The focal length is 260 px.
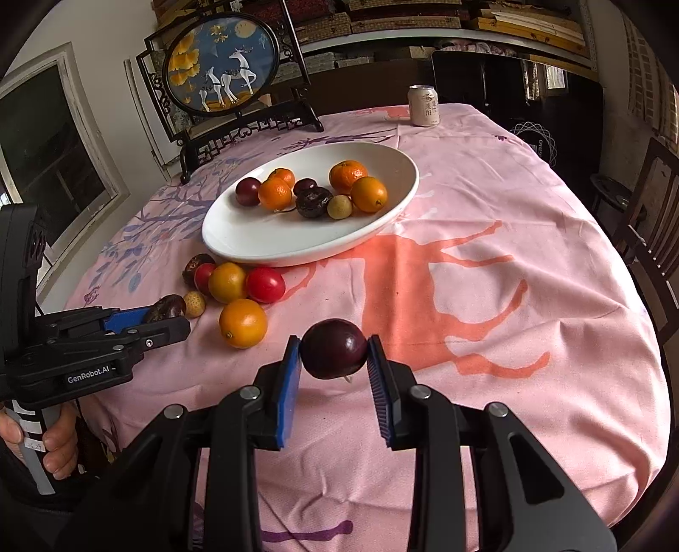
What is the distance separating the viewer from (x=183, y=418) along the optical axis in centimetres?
6.2

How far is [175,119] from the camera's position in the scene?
1.234m

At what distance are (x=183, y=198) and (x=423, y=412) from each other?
23.22 inches

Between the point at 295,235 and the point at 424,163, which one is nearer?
the point at 295,235

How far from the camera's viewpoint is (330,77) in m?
1.012

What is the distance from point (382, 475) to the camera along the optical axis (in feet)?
0.337

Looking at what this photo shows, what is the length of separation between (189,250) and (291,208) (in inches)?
5.86

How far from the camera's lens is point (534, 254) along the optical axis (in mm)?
177

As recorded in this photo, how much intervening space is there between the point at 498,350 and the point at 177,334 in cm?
21.1

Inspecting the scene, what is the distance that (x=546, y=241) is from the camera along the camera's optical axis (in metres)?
0.182

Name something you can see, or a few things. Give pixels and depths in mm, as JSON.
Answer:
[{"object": "dark purple plum", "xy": [334, 348], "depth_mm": 109}, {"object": "framed deer screen", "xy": [221, 68], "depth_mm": 449}]

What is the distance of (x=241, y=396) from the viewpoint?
75 millimetres

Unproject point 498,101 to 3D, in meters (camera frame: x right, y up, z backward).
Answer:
(1.730, 1.874, -1.909)

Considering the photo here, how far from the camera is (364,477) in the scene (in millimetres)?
104

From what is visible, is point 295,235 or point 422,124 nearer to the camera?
point 295,235

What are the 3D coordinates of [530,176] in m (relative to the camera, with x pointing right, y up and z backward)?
(0.255, 0.133, -0.253)

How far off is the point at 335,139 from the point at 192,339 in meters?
0.444

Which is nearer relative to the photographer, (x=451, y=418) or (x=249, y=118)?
(x=451, y=418)
